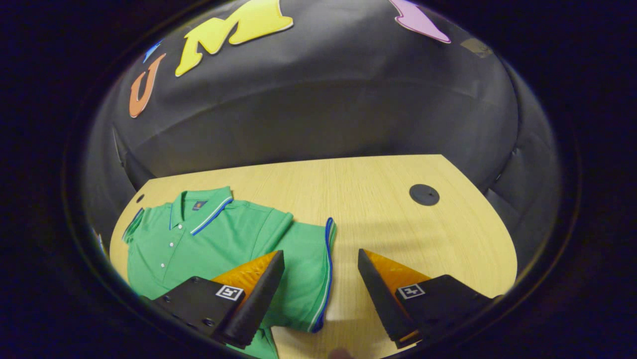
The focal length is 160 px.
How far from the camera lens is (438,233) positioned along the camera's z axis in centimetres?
15.1

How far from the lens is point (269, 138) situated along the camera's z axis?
323 mm

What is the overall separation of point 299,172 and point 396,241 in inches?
8.81

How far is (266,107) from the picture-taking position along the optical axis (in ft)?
0.892

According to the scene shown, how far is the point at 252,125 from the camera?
300mm

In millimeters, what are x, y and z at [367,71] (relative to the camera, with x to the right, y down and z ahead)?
(87, -229, 210)

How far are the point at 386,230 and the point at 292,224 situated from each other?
0.122 meters

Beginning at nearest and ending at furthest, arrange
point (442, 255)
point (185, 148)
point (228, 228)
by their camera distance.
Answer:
point (442, 255), point (228, 228), point (185, 148)

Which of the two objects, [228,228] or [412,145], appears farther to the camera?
[412,145]

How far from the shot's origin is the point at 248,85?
23.5 cm

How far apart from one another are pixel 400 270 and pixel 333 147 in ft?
0.963

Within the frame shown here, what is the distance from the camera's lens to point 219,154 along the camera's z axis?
1.155 feet

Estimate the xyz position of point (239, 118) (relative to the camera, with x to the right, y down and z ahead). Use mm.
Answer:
(-171, -159, 287)

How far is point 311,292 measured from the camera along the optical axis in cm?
12.3

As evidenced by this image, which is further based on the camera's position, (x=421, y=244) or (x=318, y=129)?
(x=318, y=129)

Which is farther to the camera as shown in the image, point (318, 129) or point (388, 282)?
point (318, 129)

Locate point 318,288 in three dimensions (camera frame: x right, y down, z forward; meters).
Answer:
(-0.001, 0.118, 0.127)

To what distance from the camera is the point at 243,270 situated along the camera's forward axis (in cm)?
9.4

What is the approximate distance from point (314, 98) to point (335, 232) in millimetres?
258

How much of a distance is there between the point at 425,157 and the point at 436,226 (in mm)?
213

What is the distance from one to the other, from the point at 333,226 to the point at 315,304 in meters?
0.110

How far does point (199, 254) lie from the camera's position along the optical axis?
159 millimetres

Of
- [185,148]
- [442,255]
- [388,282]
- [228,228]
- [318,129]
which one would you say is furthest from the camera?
[185,148]
